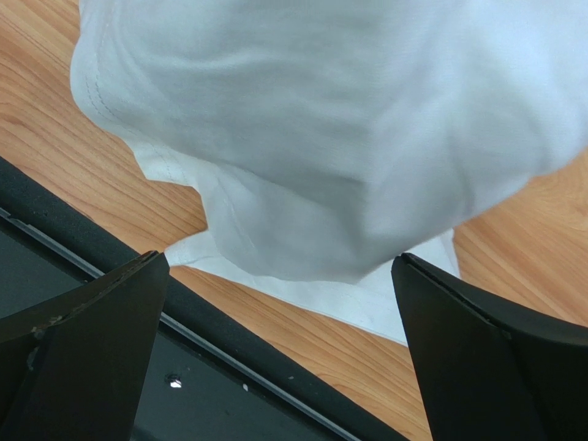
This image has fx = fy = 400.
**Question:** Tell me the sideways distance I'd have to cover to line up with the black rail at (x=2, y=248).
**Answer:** It comes to 0.135 metres left.

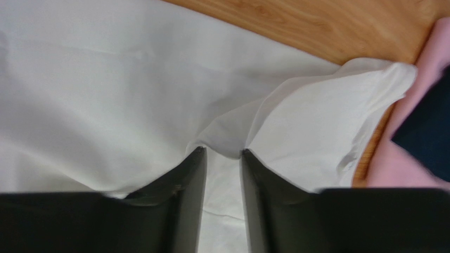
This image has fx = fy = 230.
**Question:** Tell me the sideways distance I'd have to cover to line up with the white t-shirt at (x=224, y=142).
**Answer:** It comes to 0.003 metres right.

